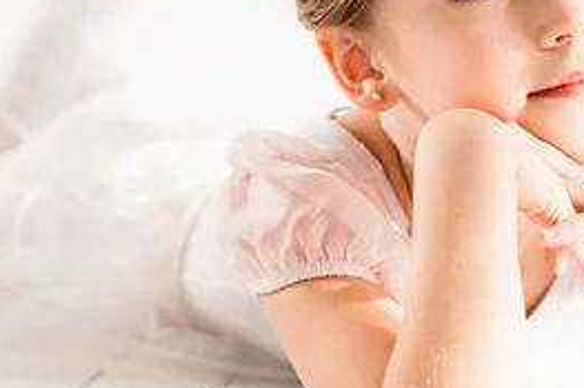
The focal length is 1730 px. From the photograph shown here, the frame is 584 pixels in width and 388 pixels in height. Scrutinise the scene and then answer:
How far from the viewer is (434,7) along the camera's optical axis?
42.8 inches

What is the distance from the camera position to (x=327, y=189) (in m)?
1.19

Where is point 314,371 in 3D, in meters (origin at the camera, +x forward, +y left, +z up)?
(1.13, -0.01, -0.12)

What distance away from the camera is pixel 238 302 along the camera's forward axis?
1.48 meters

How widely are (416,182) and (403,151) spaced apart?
21 cm

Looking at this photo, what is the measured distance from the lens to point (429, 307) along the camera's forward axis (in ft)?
3.35

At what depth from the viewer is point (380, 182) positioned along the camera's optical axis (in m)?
1.27

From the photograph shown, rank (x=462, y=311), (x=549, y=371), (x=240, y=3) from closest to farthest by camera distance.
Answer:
(x=462, y=311), (x=549, y=371), (x=240, y=3)

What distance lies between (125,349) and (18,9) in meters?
1.44

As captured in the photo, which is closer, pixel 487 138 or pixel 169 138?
pixel 487 138

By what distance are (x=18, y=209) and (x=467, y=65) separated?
0.83m

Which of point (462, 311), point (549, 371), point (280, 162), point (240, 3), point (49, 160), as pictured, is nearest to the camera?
point (462, 311)

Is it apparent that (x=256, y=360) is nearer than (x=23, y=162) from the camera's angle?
Yes

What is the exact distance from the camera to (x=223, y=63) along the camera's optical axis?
7.79 feet

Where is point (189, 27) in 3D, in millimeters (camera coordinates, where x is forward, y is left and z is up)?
(2611, 154, 252)

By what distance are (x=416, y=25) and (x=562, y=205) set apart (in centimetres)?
15

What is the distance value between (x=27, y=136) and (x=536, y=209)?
104 centimetres

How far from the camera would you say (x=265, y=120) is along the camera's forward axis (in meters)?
2.03

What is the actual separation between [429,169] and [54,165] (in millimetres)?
858

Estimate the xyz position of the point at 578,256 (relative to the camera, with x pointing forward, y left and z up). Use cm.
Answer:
(106, -17, -4)

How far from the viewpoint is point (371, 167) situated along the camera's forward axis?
127 cm

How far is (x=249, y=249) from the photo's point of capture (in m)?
1.21

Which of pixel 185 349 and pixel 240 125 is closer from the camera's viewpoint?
pixel 185 349
